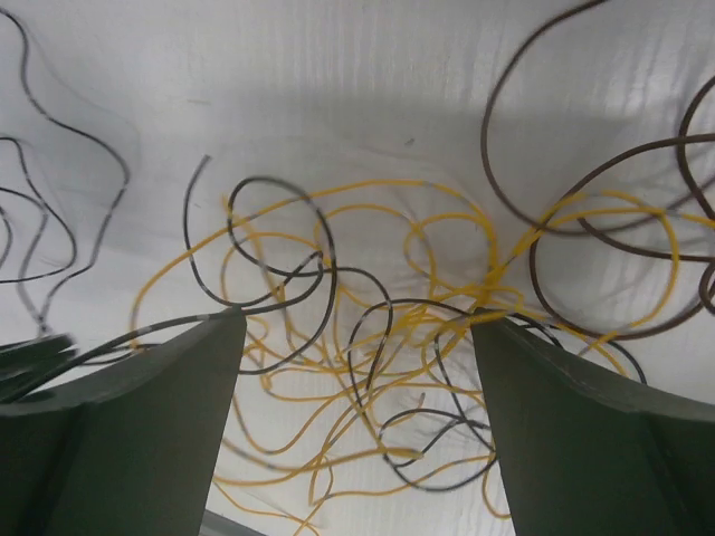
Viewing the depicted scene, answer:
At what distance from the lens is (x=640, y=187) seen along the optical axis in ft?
0.43

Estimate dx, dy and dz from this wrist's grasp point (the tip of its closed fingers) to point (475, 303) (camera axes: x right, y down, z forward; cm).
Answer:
(4.5, -0.3, 1.4)

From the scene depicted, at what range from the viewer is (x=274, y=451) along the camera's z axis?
0.25 metres

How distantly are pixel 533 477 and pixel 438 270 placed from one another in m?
0.08

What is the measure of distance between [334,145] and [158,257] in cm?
11.3

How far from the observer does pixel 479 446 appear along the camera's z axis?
0.20 meters

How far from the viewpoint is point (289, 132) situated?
16.4 cm

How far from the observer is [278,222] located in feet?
0.59

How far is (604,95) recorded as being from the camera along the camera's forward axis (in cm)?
12.6

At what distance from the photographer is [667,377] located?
0.15 metres

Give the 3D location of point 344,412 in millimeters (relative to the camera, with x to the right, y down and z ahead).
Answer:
(-7, 73, 214)

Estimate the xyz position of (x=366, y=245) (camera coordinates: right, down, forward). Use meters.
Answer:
(0.003, -0.008, 0.171)

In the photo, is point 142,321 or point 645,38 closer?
point 645,38

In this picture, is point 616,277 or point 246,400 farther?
point 246,400

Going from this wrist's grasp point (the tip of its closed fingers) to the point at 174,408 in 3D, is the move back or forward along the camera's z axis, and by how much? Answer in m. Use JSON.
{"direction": "back", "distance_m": 0.053}

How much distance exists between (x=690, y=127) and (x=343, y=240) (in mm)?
116

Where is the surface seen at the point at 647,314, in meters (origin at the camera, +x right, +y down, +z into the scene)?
(0.097, 0.017, 0.145)

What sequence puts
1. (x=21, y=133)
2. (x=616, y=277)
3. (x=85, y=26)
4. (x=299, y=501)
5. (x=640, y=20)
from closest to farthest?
1. (x=640, y=20)
2. (x=616, y=277)
3. (x=85, y=26)
4. (x=21, y=133)
5. (x=299, y=501)

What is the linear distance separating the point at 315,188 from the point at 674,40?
118 millimetres

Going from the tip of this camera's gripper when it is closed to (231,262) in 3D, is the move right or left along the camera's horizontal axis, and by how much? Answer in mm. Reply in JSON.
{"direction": "left", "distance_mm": 57}

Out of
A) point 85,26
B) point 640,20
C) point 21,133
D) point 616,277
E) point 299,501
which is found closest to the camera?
point 640,20

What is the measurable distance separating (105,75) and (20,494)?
0.18m

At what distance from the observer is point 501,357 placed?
0.395 ft

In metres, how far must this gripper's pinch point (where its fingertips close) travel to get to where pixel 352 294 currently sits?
0.03

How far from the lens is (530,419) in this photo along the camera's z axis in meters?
0.10

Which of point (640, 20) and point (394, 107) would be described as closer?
point (640, 20)

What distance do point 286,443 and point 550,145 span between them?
0.651ft
